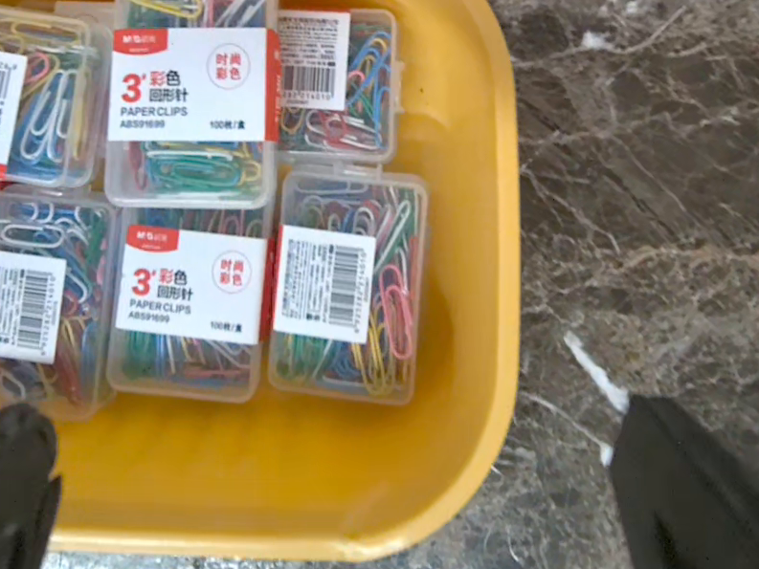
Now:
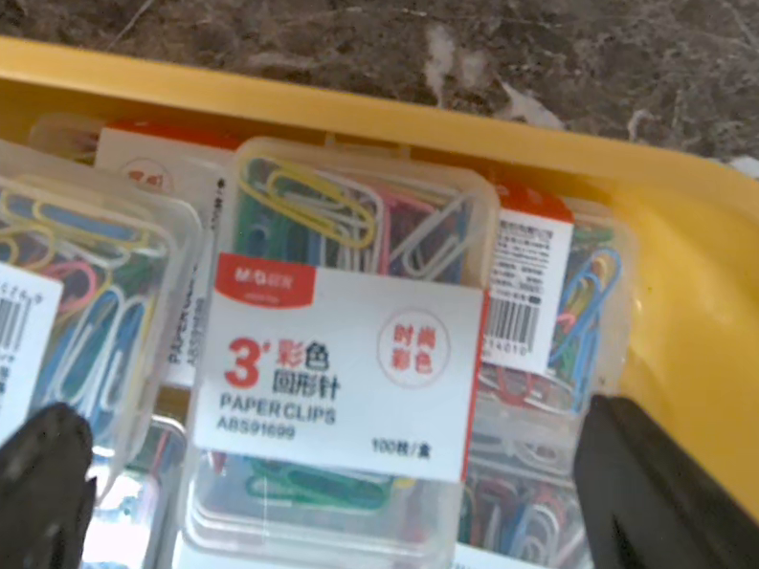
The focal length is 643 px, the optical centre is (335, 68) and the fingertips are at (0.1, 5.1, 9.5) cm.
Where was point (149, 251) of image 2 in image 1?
[80, 46]
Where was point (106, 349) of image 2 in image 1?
[57, 101]
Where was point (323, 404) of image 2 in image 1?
[179, 105]
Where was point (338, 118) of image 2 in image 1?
out of view
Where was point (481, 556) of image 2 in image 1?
[318, 233]
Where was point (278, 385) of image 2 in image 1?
[152, 98]
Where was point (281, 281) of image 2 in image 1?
[149, 39]
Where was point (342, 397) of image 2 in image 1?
[190, 99]
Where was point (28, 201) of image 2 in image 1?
[8, 24]
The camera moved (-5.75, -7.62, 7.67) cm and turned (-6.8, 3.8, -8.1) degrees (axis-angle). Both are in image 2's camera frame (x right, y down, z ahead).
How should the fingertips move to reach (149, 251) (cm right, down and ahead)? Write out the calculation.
Same point in image 1: (80, 46)
Lens distortion: small
Corrected for the turn = (80, 46) rotated by (6.8, -3.8, 8.1) degrees = (37, -73)
Shift in y = -73 - 251 = -324 px
Pixels from centre = -73 - 68 = -141 px
Depth = (focal length * move down - pixels from centre * move ahead) / shift = (643 * (-7.62) - (-141) * 7.67) / (-324) = (-4899.66 - (-1081.47)) / (-324) = -3818.19 / (-324) = 11.8 cm
Right of the camera ~ -3.4 cm
Down from the camera ~ 3.1 cm
Offset = (right, down, depth) - fingertips = (-3.4, 3.1, 11.8) - (0.1, 5.1, 9.5) = (-3.5, -2.0, 2.3) cm
Between the fingers? no
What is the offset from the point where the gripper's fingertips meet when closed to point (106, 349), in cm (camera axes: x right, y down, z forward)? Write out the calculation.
Same point in image 1: (57, 101)
Lens distortion: small
Corrected for the turn = (57, 101) rotated by (6.8, -3.8, 8.1) degrees = (7, -19)
Shift in y = -19 - 349 = -368 px
Pixels from centre = -19 - 68 = -87 px
Depth = (focal length * move down - pixels from centre * move ahead) / shift = (643 * (-7.62) - (-87) * 7.67) / (-368) = (-4899.66 - (-667.29)) / (-368) = -4232.37 / (-368) = 11.5 cm
Right of the camera ~ -4.1 cm
Down from the camera ~ 4.7 cm
Offset = (right, down, depth) - fingertips = (-4.1, 4.7, 11.5) - (0.1, 5.1, 9.5) = (-4.2, -0.4, 2.0) cm
Between the fingers? no
